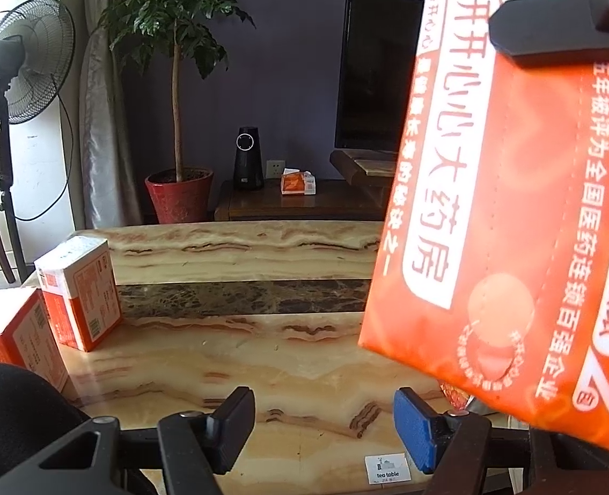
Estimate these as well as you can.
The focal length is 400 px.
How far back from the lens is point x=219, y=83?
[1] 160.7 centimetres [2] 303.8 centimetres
[1] 160.7 centimetres
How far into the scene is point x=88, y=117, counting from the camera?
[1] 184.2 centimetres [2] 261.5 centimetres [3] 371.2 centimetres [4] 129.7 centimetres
[4] 129.7 centimetres
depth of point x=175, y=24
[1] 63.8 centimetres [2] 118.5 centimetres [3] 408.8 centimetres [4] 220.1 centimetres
[2] 118.5 centimetres
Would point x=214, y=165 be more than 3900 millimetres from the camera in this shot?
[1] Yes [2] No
[2] No
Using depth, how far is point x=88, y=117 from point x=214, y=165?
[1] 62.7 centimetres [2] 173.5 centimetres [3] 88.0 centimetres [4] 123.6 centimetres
[1] 62.7 centimetres
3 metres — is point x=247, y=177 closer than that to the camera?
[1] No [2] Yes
[2] Yes
